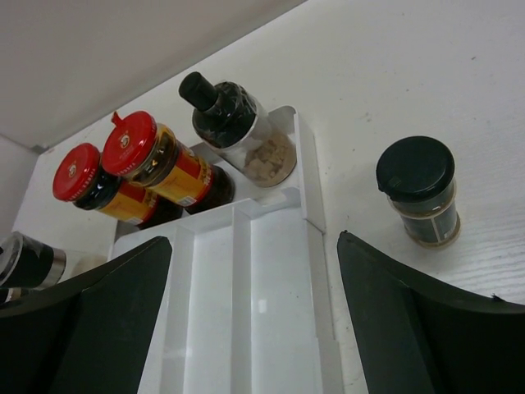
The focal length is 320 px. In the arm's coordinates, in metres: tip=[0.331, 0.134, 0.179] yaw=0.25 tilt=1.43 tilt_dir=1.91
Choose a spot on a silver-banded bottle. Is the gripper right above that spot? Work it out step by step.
Silver-banded bottle: at (25, 263)
Where the gripper would land: (359, 303)
Error right in the picture ≈ -0.311 m
Error up in the picture ≈ 0.057 m
Picture right, in the arm's axes = (cos(yaw), sin(yaw)) = (cos(0.25), sin(0.25)) = (0.969, 0.247)
Picture up, in the arm's axes = (-sin(yaw), cos(yaw)) = (-0.247, 0.969)
Move = error right × picture right + error up × picture up = -0.311 × (0.969, 0.247) + 0.057 × (-0.247, 0.969) = (-0.315, -0.022) m
New position = tip + move = (0.331, 0.134) + (-0.315, -0.022) = (0.016, 0.112) m
Distance to move = √((-0.315)² + (-0.022)²) = 0.316 m
Lined up (within 0.02 m)? 0.316 ≥ 0.02, so no
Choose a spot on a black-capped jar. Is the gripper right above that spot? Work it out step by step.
Black-capped jar: at (422, 185)
Where the gripper would land: (359, 303)
Error right in the picture ≈ 0.074 m
Error up in the picture ≈ 0.035 m
Picture right, in the arm's axes = (cos(yaw), sin(yaw)) = (cos(0.25), sin(0.25)) = (0.969, 0.247)
Picture up, in the arm's axes = (-sin(yaw), cos(yaw)) = (-0.247, 0.969)
Move = error right × picture right + error up × picture up = 0.074 × (0.969, 0.247) + 0.035 × (-0.247, 0.969) = (0.063, 0.052) m
New position = tip + move = (0.331, 0.134) + (0.063, 0.052) = (0.394, 0.186) m
Distance to move = √(0.063² + 0.052²) = 0.082 m
Lined up (within 0.02 m)? 0.082 ≥ 0.02, so no
